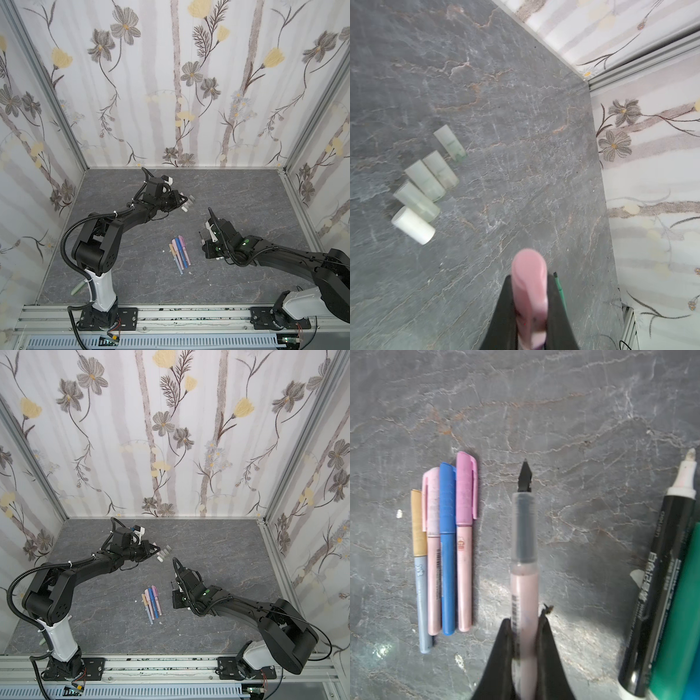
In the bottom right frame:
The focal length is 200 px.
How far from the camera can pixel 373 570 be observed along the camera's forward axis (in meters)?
0.217

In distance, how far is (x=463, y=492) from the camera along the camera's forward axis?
0.530 feet

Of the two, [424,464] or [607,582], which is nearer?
[607,582]

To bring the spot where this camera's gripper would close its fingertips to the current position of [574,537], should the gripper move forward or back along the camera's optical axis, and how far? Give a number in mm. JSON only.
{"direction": "forward", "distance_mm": 44}

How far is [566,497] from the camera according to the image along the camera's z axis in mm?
142

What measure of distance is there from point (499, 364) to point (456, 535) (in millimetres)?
141

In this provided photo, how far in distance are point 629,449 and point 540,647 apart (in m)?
0.120

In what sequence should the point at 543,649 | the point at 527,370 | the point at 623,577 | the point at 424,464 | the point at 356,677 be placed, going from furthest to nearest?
1. the point at 356,677
2. the point at 424,464
3. the point at 527,370
4. the point at 623,577
5. the point at 543,649

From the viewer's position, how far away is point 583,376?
139 mm

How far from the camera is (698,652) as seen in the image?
10.6 centimetres

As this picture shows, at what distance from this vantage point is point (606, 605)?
0.132 meters

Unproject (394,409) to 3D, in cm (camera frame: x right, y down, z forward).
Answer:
(-14.1, -11.8, 21.0)

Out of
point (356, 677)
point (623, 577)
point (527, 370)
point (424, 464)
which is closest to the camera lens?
point (623, 577)

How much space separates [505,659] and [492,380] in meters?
0.187

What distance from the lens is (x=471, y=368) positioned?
174 mm

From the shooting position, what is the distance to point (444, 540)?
6.59 inches

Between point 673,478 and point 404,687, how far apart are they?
28.1 cm

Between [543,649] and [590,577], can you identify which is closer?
[543,649]

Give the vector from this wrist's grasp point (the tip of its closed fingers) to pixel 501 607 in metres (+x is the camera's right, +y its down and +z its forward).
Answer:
(-0.017, 0.014, 0.064)

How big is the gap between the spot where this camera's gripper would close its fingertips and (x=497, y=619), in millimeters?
72

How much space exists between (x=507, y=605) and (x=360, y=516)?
0.202 meters

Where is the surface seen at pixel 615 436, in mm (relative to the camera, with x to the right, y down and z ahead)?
(60, -55, 131)

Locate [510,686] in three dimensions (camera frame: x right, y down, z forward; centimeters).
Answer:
(-0.4, 4.8, 6.4)

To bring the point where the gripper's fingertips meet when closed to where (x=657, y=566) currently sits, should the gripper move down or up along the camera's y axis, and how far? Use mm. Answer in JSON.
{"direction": "up", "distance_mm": 26}

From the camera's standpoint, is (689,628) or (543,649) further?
(689,628)

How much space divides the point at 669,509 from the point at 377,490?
268 millimetres

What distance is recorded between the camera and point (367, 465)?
0.224m
